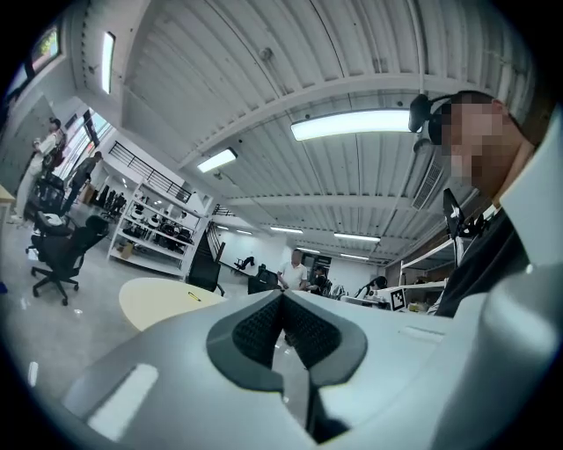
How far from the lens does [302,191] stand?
2817mm

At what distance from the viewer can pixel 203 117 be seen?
1.57 m

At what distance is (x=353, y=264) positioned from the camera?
15.548ft

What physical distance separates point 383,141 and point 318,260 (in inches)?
188.25

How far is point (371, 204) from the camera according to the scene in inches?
84.10

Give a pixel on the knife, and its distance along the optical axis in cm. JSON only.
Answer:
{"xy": [194, 296], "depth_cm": 97.4}

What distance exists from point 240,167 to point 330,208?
226.8 centimetres

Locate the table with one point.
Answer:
[145,303]

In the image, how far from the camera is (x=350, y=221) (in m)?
3.32

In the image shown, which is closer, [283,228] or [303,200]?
[303,200]

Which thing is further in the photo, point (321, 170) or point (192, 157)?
point (192, 157)

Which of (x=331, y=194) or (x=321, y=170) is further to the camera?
(x=331, y=194)

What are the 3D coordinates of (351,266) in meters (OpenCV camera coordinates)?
(2.813, 1.689, 4.720)

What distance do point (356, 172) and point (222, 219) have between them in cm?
591.6

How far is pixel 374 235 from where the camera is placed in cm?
357.0

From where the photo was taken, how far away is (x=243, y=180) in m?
3.14

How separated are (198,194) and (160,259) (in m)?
5.99

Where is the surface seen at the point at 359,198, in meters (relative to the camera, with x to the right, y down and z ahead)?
(1.499, -0.486, 2.264)

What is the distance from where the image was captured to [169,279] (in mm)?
2573
